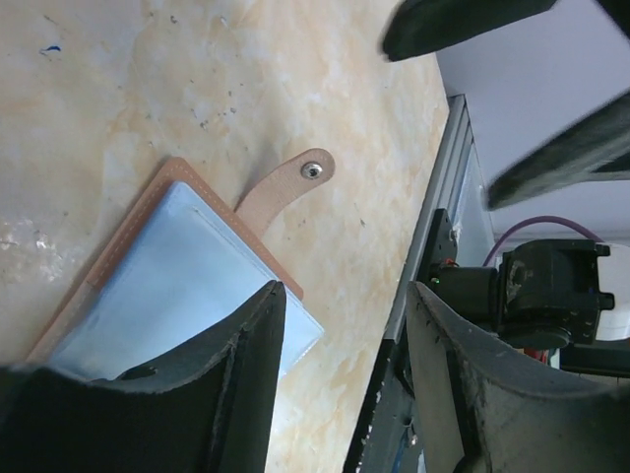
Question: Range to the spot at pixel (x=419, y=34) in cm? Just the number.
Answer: 8.7

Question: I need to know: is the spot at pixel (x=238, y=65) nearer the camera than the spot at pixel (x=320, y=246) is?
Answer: yes

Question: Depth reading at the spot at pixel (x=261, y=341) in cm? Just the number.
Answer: 10.5

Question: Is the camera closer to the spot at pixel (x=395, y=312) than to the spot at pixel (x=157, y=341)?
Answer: no

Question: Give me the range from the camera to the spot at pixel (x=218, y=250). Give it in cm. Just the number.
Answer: 17.3

